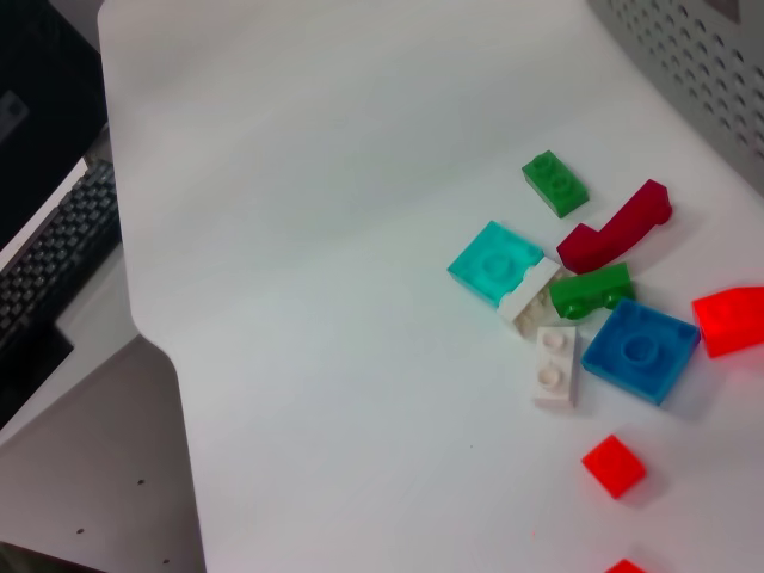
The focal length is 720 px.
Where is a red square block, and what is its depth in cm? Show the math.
Pixel: (611, 462)
Edge pixels: (599, 480), (631, 451)
Apparent span = √((631 − 599)² + (480 − 451)²) = 43 px
Actual span ≈ 1.5 cm
Distance from the camera = focal length × actual span ÷ apparent span = 720 × 1.5 ÷ 43 = 25.1 cm
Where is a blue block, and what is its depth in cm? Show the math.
Pixel: (642, 346)
Edge pixels: (602, 328), (682, 370)
Apparent span = √((682 − 602)² + (370 − 328)²) = 90 px
Actual span ≈ 3.3 cm
Distance from the camera = focal length × actual span ÷ apparent span = 720 × 3.3 ÷ 90 = 26.4 cm
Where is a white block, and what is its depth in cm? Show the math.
Pixel: (555, 346)
Edge pixels: (554, 407), (555, 326)
Apparent span = √((555 − 554)² + (407 − 326)²) = 81 px
Actual span ≈ 3.3 cm
Distance from the camera = focal length × actual span ÷ apparent span = 720 × 3.3 ÷ 81 = 29.3 cm
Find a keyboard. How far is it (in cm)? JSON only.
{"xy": [78, 235], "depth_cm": 82.7}
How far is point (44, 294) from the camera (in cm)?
80.0
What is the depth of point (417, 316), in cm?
34.3
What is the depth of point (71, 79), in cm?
73.4
